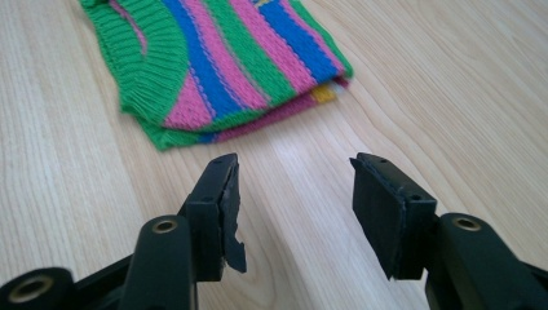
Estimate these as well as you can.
Depth-wise, of point (166, 41) and point (376, 74), the nearer is point (166, 41).
Depth-wise, of point (389, 292) and point (110, 30), the nearer is point (389, 292).
Depth-wise, of point (151, 98) and point (539, 107), the nearer is point (151, 98).
From the viewpoint of this photo, point (27, 145) is 5.6 inches away.
The straight-line distance between point (376, 74) and point (389, 292) is 5.7 inches.
